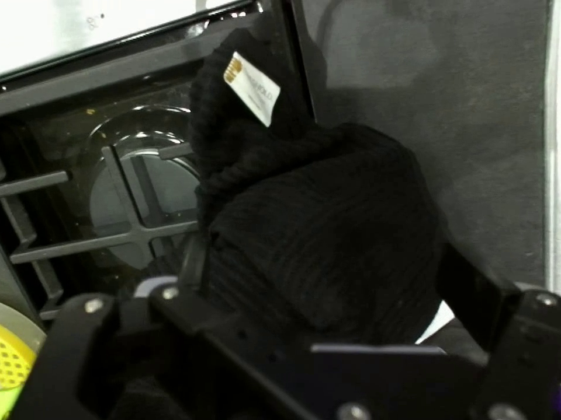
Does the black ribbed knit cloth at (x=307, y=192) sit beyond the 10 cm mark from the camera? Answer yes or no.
yes

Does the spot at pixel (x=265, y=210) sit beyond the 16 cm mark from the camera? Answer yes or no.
yes

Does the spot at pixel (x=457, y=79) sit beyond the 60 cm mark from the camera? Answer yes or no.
no

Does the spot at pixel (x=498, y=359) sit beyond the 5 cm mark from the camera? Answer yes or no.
yes

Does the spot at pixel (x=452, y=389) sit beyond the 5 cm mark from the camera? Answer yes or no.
yes

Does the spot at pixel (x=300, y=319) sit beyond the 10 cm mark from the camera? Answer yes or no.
yes

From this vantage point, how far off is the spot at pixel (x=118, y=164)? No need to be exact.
Around 31 cm.

